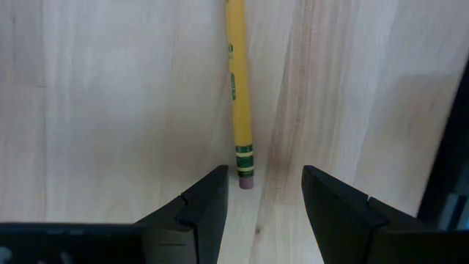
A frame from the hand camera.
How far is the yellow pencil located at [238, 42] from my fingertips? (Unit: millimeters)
Approximately 58 mm.

